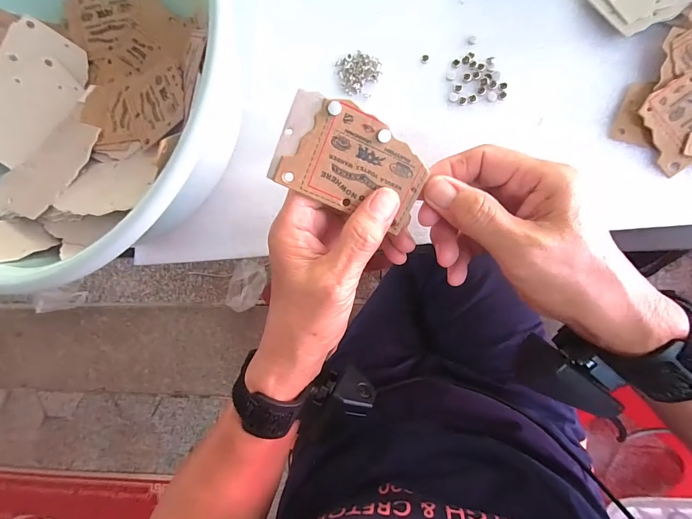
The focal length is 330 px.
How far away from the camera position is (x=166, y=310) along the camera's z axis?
1131 mm

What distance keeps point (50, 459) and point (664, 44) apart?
1829 mm

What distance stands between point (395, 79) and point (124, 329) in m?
1.262

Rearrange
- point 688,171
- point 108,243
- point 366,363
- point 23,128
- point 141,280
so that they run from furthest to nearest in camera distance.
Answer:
1. point 141,280
2. point 366,363
3. point 23,128
4. point 688,171
5. point 108,243

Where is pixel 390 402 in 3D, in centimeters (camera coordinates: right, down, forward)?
(4.5, 14.4, 32.9)

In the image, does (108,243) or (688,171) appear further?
(688,171)

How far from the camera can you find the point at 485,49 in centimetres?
25.9

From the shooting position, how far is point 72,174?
0.248 meters

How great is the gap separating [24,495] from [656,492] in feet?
6.755

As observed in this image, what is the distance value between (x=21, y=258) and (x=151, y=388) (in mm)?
1060

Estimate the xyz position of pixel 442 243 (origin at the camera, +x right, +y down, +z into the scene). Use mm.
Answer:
(60, -10, 202)

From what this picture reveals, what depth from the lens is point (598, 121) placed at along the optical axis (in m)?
0.244

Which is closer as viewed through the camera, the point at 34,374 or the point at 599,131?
the point at 599,131

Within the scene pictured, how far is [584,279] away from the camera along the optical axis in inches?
6.32

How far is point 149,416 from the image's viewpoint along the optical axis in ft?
3.642

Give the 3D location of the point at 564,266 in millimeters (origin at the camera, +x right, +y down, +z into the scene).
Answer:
(108, 3, 160)

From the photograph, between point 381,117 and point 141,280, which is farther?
point 141,280

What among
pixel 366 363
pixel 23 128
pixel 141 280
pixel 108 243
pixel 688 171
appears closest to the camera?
pixel 108 243

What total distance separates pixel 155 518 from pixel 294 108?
323 millimetres

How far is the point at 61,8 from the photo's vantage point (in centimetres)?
30.0

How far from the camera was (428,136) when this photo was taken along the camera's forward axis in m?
0.256

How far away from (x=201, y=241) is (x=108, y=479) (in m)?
1.405

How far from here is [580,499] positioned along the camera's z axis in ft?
0.902
